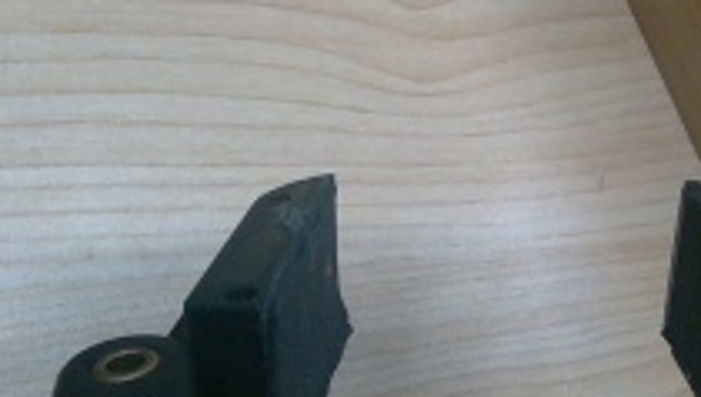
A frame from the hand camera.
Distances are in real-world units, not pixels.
For the log: distance between point x=168, y=235 and point x=338, y=71?
57mm

How far is point x=442, y=155 from point x=328, y=255?
72mm

Work out how far point x=328, y=255 is from the camera's viewpoint.
101mm

